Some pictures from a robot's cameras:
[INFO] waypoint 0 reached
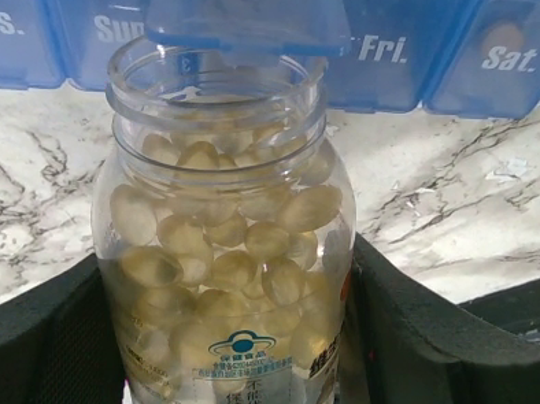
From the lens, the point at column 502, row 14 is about 10.4 cm away.
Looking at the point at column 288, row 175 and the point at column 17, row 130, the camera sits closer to the point at column 288, row 175.
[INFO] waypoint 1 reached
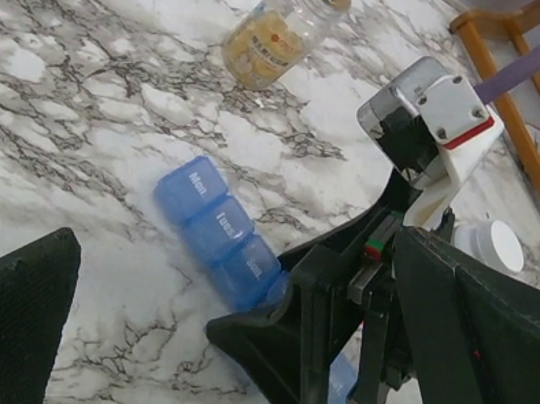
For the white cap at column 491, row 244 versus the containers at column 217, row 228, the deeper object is the white cap.
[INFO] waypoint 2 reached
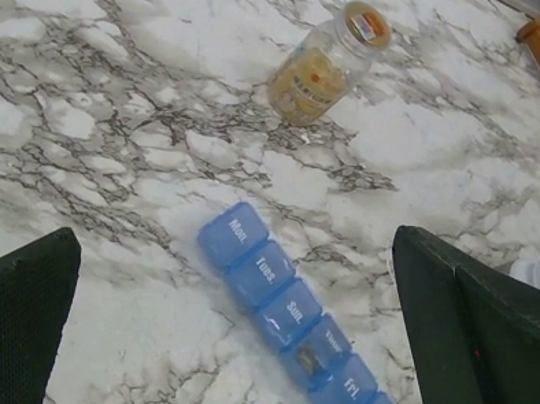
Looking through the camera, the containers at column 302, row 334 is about 32.0 cm away.
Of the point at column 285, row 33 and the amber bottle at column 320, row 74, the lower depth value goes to the amber bottle at column 320, row 74.
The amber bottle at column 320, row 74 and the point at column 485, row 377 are 29.6 cm apart.
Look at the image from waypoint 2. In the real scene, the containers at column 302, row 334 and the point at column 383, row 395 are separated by 6.3 cm, point to point.
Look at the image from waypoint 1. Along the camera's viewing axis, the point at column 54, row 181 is 28.2 cm out.
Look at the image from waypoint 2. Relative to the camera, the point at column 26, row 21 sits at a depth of 33.1 cm.
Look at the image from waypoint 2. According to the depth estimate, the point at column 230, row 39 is 41.5 cm from the camera.
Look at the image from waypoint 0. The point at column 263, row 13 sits 7.4 cm from the camera.
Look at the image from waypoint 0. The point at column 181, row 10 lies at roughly 7.3 cm from the camera.
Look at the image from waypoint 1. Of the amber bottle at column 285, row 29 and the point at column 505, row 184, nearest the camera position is the amber bottle at column 285, row 29.
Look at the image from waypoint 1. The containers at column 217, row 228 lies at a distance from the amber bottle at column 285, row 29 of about 14.6 cm.
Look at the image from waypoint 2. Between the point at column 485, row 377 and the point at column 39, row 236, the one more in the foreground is the point at column 485, row 377.
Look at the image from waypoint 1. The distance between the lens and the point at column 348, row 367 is 33.6 cm.
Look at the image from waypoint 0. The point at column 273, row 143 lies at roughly 8.9 cm from the camera.
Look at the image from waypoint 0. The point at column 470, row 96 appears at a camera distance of 12.5 cm.
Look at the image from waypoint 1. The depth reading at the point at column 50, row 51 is 30.8 cm.
